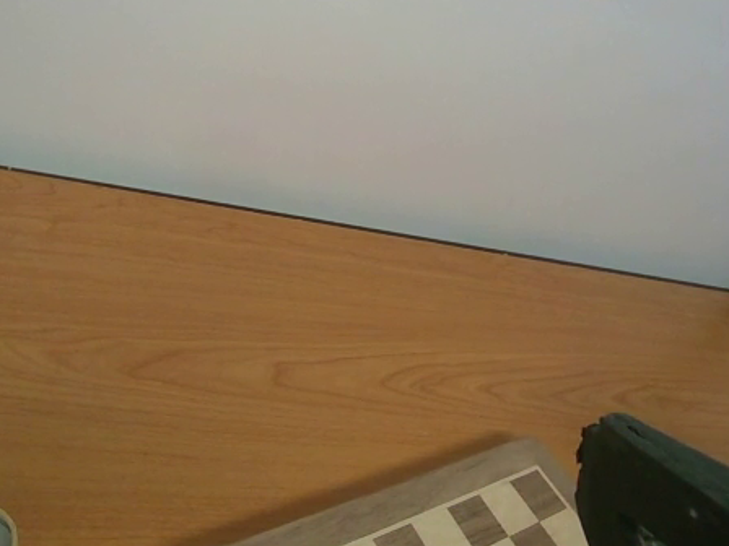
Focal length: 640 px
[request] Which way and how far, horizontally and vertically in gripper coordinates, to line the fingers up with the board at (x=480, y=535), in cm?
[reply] It's 12.4 centimeters right and 26.7 centimeters down in the gripper's frame.
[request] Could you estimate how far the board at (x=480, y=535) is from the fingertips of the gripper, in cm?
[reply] Looks like 35.9 centimeters.
